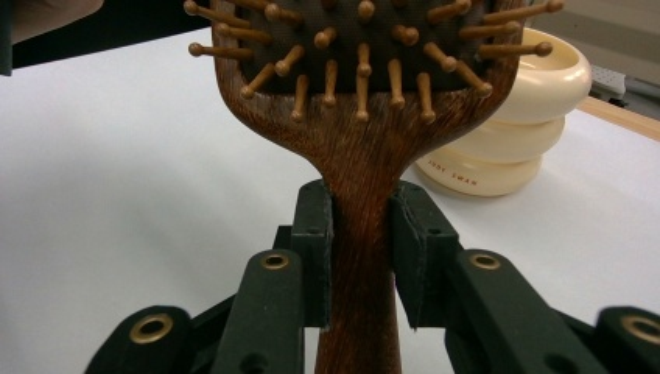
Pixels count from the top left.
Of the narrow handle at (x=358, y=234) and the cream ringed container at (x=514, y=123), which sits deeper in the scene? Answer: cream ringed container
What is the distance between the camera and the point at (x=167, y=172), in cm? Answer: 26.5
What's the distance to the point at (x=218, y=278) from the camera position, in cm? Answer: 20.2
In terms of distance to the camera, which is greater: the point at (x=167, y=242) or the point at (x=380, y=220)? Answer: point at (x=167, y=242)
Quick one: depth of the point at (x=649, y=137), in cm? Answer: 35.4
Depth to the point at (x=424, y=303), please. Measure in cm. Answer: 7.4
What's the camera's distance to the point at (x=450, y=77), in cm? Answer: 8.2
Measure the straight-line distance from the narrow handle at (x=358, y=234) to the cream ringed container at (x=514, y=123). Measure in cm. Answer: 17.5
